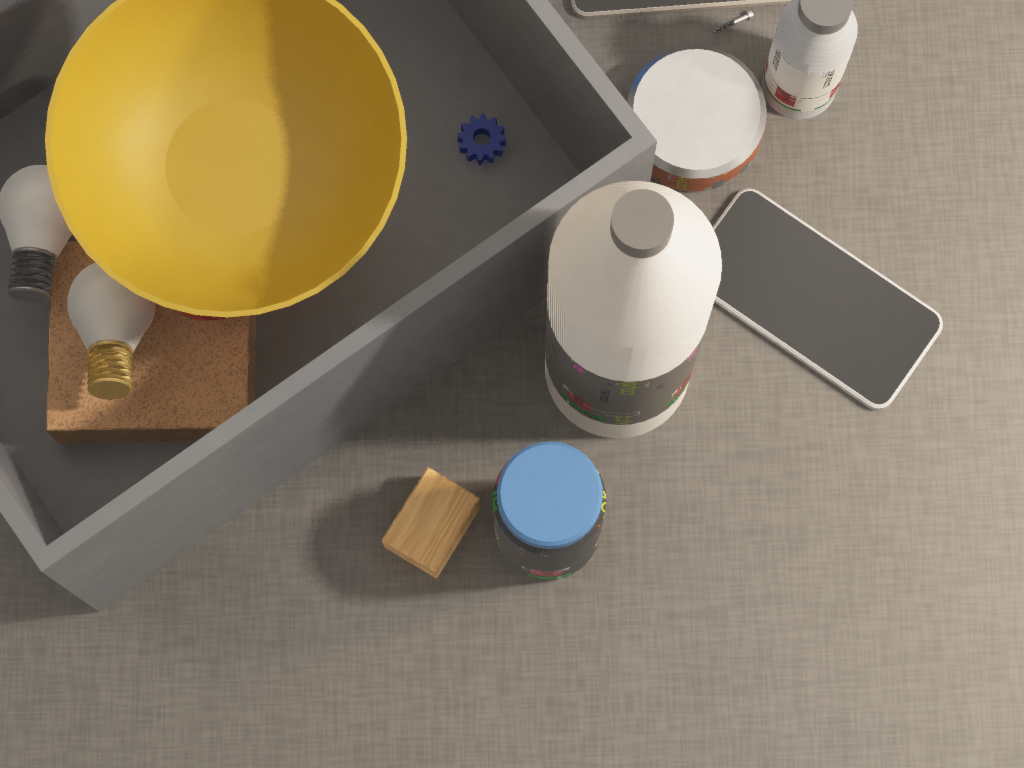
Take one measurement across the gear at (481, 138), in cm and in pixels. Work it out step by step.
Physical size ≈ 2.9 cm
Edge pixels: (458, 141), (505, 137)
Size in pixels = √((505 - 458)² + (141 - 137)²) = 47 px
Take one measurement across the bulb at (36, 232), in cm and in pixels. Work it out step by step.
Physical size ≈ 7.9 cm
Edge pixels: (29, 166), (44, 301)
Size in pixels = √((44 - 29)² + (301 - 166)²) = 136 px
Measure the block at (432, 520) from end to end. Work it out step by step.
Physical size ≈ 5.3 cm
Edge pixels: (408, 561), (455, 484)
Size in pixels = √((455 - 408)² + (561 - 484)²) = 90 px
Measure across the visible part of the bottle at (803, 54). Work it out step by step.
Physical size ≈ 4.5 cm
Edge pixels: (771, 45), (845, 66)
Size in pixels = √((845 - 771)² + (66 - 45)²) = 77 px
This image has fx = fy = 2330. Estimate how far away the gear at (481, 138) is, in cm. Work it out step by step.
Distance from the camera = focal length · physical size / size in pixels = 2330 · 2.9 / 47 = 143.8 cm
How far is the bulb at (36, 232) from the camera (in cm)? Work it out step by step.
Distance from the camera = focal length · physical size / size in pixels = 2330 · 7.9 / 136 = 135.3 cm
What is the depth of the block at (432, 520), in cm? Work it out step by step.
Distance from the camera = focal length · physical size / size in pixels = 2330 · 5.3 / 90 = 137.2 cm
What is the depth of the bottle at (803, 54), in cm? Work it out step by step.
Distance from the camera = focal length · physical size / size in pixels = 2330 · 4.5 / 77 = 136.2 cm
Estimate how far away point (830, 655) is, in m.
1.373
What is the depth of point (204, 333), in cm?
137.5
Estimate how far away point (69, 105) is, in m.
1.262
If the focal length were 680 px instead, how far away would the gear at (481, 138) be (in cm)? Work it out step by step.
Distance from the camera = focal length · physical size / size in pixels = 680 · 2.9 / 47 = 42.0 cm
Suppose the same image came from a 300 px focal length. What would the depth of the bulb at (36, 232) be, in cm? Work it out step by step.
Distance from the camera = focal length · physical size / size in pixels = 300 · 7.9 / 136 = 17.4 cm
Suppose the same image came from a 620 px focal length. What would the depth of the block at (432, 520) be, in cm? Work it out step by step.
Distance from the camera = focal length · physical size / size in pixels = 620 · 5.3 / 90 = 36.5 cm
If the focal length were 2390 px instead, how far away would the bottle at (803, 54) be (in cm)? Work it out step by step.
Distance from the camera = focal length · physical size / size in pixels = 2390 · 4.5 / 77 = 139.7 cm
